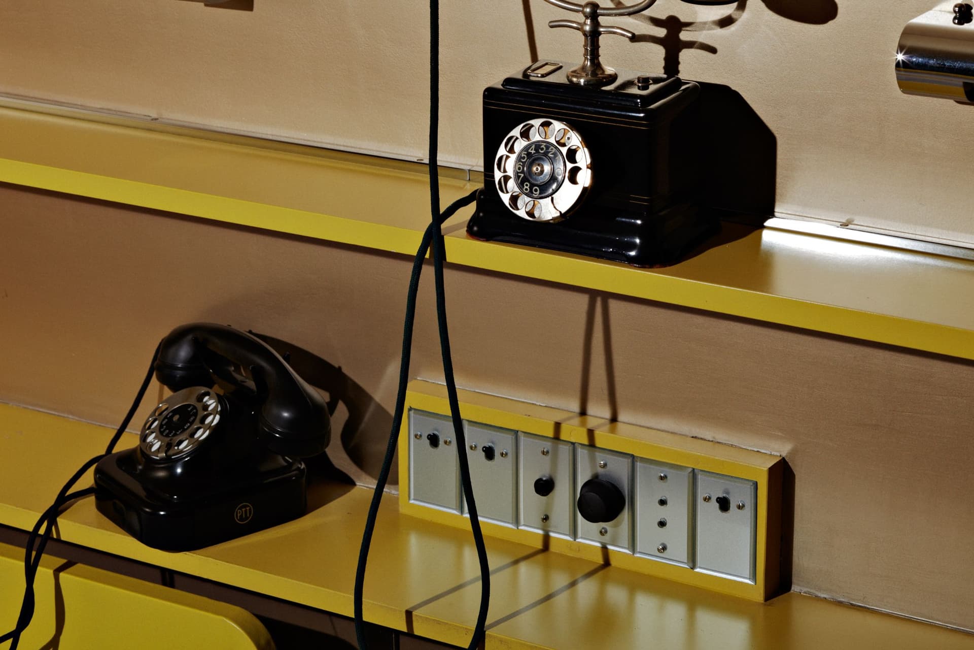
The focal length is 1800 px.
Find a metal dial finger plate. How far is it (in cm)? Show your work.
Pixel: (543, 169)
Opposite edges: (541, 220), (545, 118)
Apparent size = sqrt((545 - 541)^2 + (220 - 118)^2) = 102 px
Physical size: about 7.5 cm
Distance = focal length * physical size / apparent size = 1800 * 7.5 / 102 = 132.4 cm
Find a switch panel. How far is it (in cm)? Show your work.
Pixel: (598, 489)
Opposite edges: (399, 440), (779, 536)
Apparent size = sqrt((779 - 399)^2 + (536 - 440)^2) = 392 px
Physical size: about 31.1 cm
Distance = focal length * physical size / apparent size = 1800 * 31.1 / 392 = 142.8 cm
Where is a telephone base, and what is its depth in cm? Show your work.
Pixel: (601, 233)
Opposite edges: (466, 229), (714, 233)
Apparent size = sqrt((714 - 466)^2 + (233 - 229)^2) = 248 px
Physical size: about 18.3 cm
Distance = focal length * physical size / apparent size = 1800 * 18.3 / 248 = 132.8 cm
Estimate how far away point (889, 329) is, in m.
1.240
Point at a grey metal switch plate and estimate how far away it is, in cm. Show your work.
Pixel: (726, 525)
Opposite edges: (722, 475), (730, 577)
Apparent size = sqrt((730 - 722)^2 + (577 - 475)^2) = 102 px
Physical size: about 7.9 cm
Distance = focal length * physical size / apparent size = 1800 * 7.9 / 102 = 139.4 cm
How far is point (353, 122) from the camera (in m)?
1.517
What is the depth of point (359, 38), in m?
1.488
